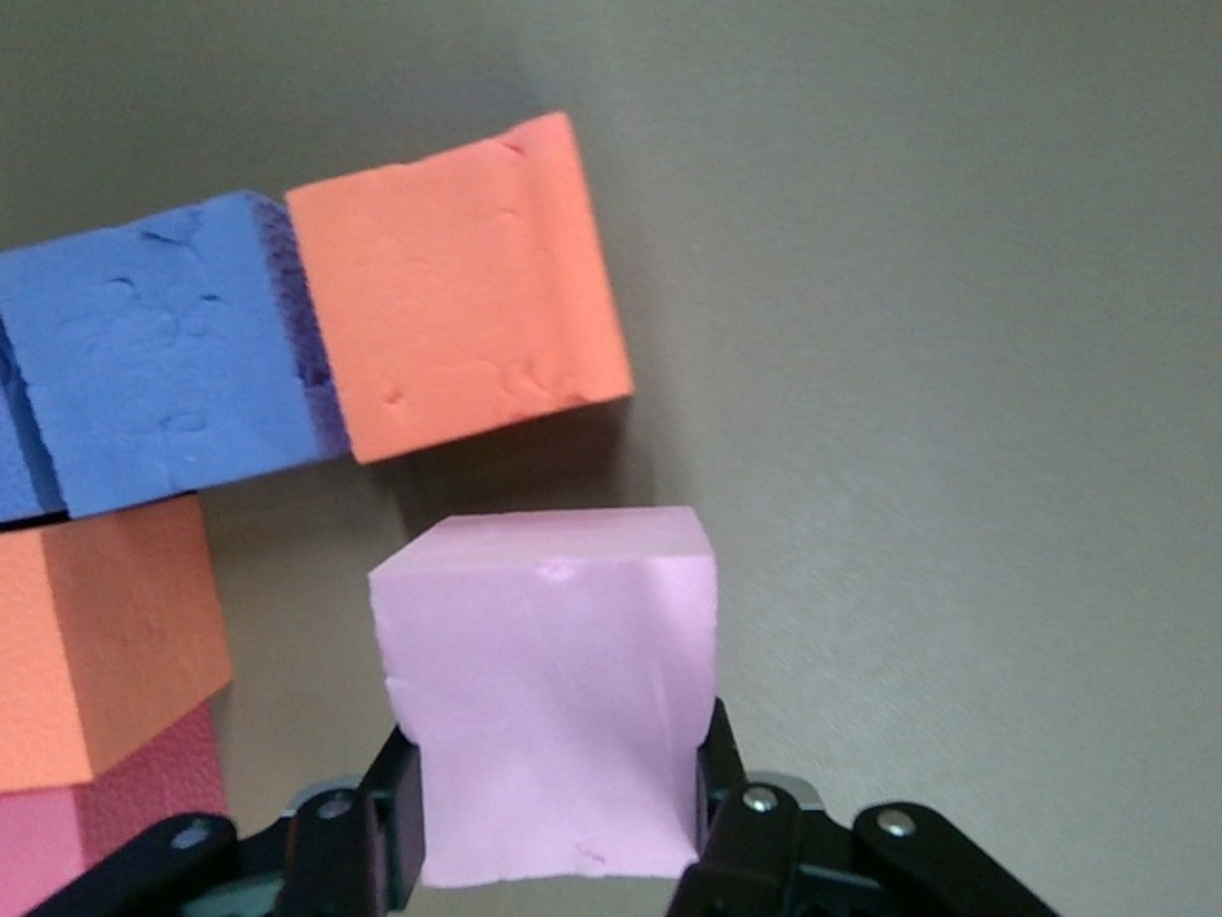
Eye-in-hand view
Q1. In the photo, does the light blue block located at x=167, y=344 lie right or left of the pale pink block located at x=548, y=639?
A1. left

Q2. To put the light blue block located at x=167, y=344 where the orange cube located at x=455, y=272 is, should it go right or left in the photo?
A2. right

Q3. Considering the gripper fingers open to 2.4 centimetres, is the orange cube located at x=455, y=272 too wide to fit between them? (Y/N)
A3. Y

Q4. vertically in the picture, does the pale pink block located at x=548, y=639 go down or up to reach the orange cube located at x=455, y=272?
A4. up

Q5. To get the pale pink block located at x=548, y=639 onto the light blue block located at x=167, y=344, is the required image direction down or up?
A5. up

